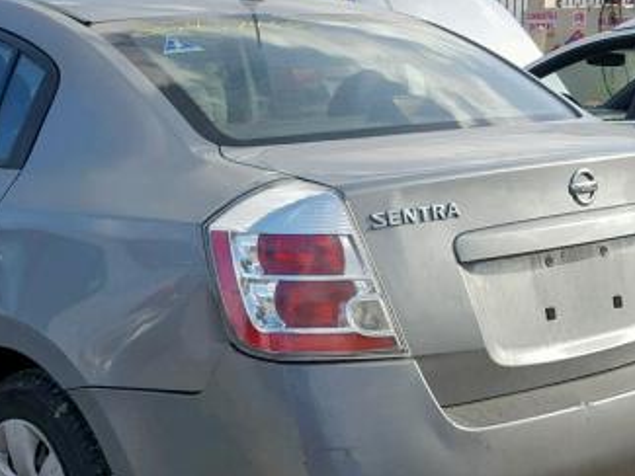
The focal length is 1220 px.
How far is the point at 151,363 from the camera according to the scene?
253cm

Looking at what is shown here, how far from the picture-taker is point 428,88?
3375 mm

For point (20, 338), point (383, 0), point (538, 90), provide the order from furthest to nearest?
point (383, 0)
point (538, 90)
point (20, 338)

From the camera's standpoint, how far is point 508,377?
8.60ft

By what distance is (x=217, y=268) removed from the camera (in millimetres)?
2454

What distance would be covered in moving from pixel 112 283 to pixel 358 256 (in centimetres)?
56

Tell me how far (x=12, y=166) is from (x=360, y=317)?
3.51 feet

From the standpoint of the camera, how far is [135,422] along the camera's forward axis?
101 inches

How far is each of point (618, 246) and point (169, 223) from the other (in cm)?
105

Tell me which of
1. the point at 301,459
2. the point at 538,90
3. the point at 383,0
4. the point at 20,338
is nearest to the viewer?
the point at 301,459

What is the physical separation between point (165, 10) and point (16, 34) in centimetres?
43

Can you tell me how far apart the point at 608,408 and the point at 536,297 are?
0.29 m

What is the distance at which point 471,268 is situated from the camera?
259cm

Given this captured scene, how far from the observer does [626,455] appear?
2.74 metres

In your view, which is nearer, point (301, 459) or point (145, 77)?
point (301, 459)

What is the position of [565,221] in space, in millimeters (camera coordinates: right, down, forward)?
(545, -36, 2756)

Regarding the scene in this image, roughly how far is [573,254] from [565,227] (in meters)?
0.07

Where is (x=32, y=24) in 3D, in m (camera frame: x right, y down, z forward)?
(-0.75, -0.57, 3.18)

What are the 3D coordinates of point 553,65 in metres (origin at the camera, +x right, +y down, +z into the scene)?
(1.26, -0.93, 6.73)

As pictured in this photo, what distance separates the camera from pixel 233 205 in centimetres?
250

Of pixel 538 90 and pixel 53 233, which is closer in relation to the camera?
pixel 53 233

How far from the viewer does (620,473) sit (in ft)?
8.99

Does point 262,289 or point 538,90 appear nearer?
point 262,289
